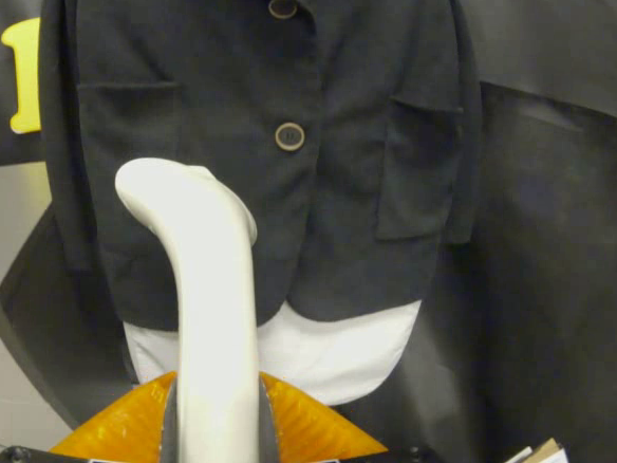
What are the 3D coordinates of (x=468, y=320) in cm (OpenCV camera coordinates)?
(39.0, 22.8, 71.2)

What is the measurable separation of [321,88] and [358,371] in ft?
1.149

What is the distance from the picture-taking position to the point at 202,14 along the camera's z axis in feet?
0.652

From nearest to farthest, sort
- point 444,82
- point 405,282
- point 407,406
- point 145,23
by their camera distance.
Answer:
point 145,23, point 444,82, point 405,282, point 407,406

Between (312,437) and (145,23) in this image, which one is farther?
(145,23)

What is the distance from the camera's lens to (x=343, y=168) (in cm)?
28.1

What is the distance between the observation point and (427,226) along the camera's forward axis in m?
0.331

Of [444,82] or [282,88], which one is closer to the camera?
[282,88]

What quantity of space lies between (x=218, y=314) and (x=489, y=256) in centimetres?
65.3

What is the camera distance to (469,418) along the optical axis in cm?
71.3

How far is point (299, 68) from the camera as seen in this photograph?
9.39 inches

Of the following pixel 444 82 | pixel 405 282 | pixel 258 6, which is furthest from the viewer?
pixel 405 282

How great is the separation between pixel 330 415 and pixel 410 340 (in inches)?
34.76

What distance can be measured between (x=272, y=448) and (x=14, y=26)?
2.807 ft

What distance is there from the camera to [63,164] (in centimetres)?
23.0

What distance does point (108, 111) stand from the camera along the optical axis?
20.4 cm

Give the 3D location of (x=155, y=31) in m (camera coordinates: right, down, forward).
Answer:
(-0.100, -0.174, 0.192)

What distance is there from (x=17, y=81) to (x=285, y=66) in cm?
63.5

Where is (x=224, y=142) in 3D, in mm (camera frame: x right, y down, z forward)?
(-61, -79, 246)

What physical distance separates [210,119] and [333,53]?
12.0 centimetres

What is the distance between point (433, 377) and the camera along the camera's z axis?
82.9 centimetres

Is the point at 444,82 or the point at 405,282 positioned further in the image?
the point at 405,282

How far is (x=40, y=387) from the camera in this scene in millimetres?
190
